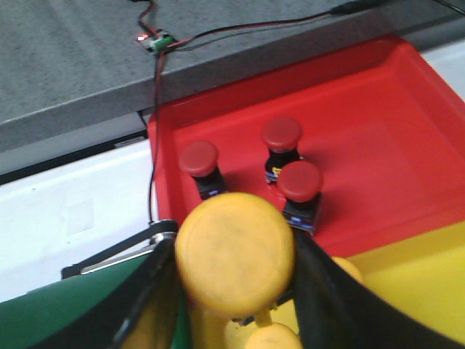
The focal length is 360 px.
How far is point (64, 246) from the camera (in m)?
0.394
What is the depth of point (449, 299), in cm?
29.2
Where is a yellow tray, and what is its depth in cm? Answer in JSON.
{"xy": [407, 283], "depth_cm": 30.4}
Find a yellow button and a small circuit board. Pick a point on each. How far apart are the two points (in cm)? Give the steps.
Yellow button: at (235, 252), depth ≈ 10.2 cm
Small circuit board: at (155, 42), depth ≈ 39.6 cm
Offset across the image ≈ 18.1 cm
Depth offset = 39.6 - 10.2 = 29.4 cm
Straight-line distance = sqrt(offset across the image^2 + depth offset^2) = sqrt(18.1^2 + 29.4^2) = 34.5 cm
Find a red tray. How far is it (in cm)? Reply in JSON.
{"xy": [378, 116], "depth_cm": 41.2}
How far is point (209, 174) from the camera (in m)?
0.337
